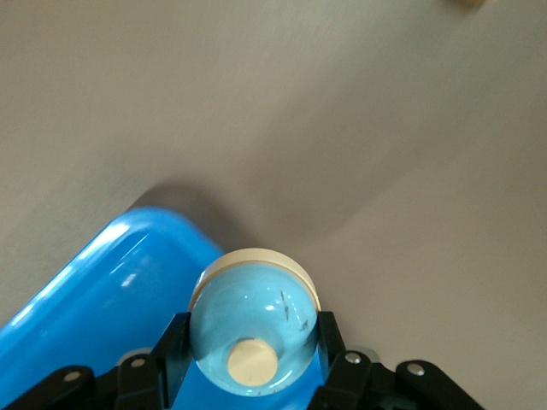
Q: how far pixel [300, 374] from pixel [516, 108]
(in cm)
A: 25.0
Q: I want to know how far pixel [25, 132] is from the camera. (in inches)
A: 8.6
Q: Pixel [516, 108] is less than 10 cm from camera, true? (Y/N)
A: N
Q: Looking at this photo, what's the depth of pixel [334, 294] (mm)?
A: 276
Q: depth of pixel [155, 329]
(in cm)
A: 26.4
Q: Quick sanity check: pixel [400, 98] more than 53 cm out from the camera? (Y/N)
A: N
